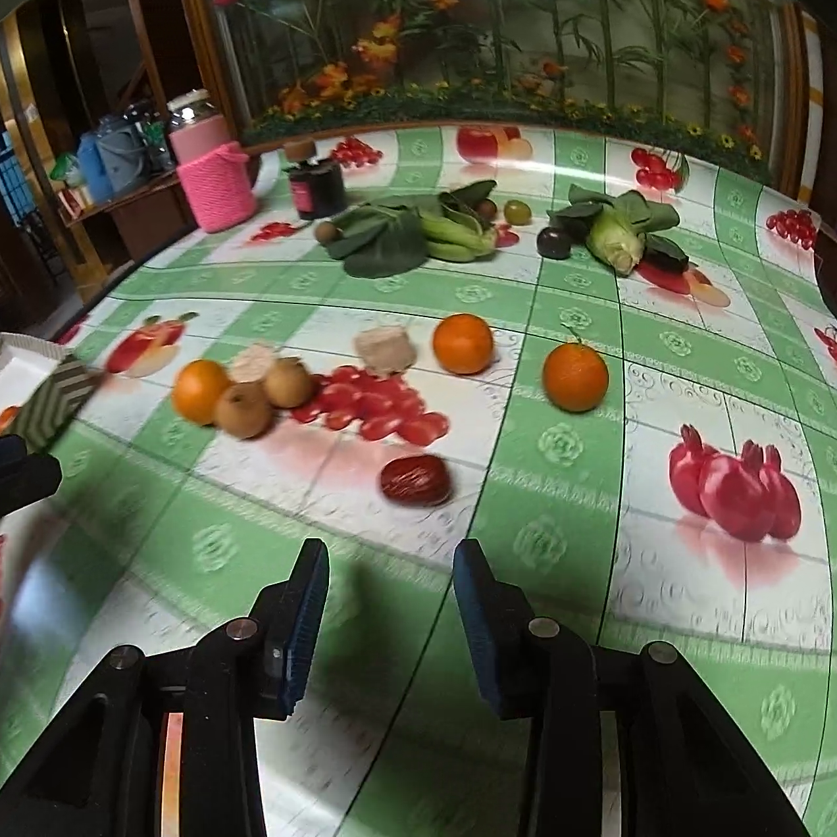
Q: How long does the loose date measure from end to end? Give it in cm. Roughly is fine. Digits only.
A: 3
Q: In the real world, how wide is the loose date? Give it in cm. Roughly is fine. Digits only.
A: 2
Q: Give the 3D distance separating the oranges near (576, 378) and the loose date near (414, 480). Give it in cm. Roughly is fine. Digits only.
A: 8
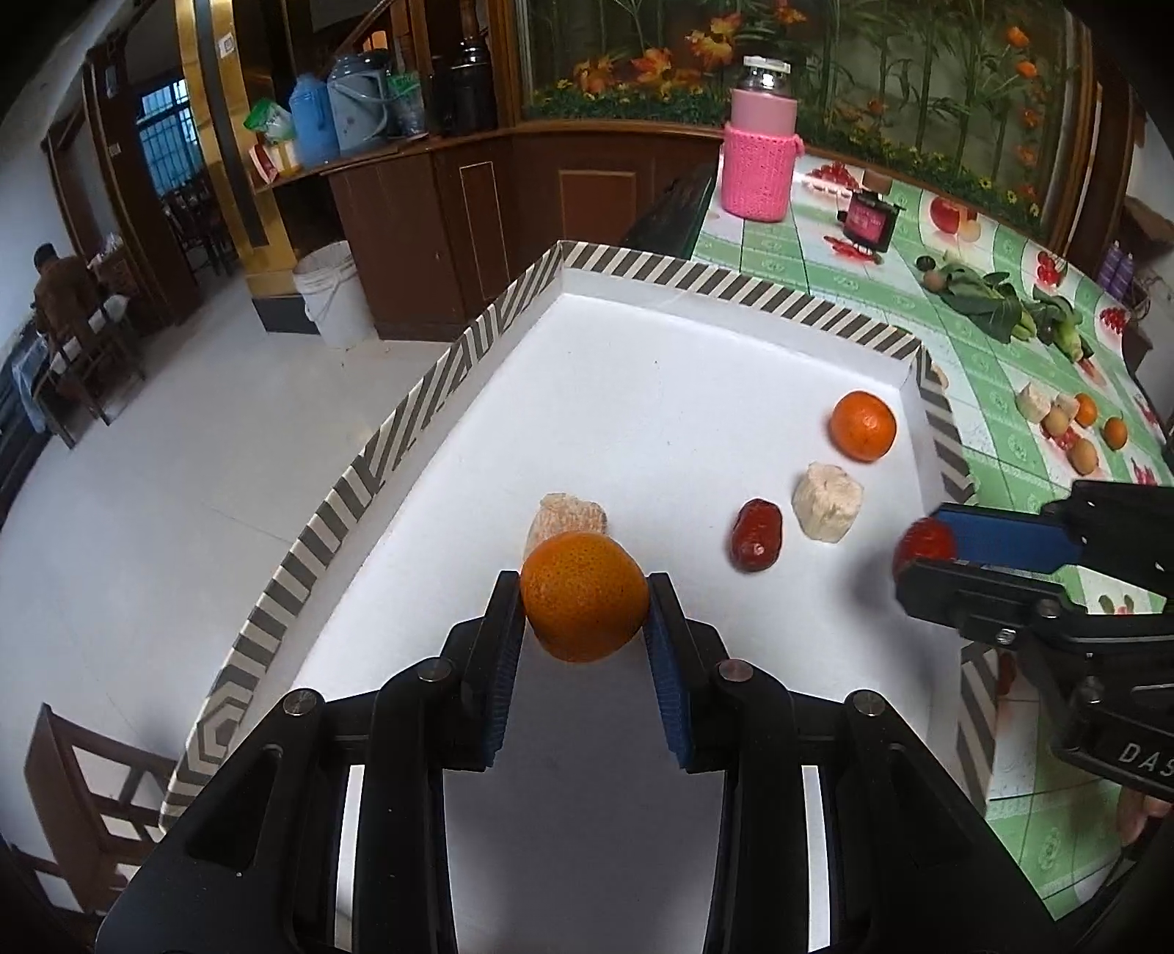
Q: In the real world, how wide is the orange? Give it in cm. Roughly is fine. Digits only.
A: 3
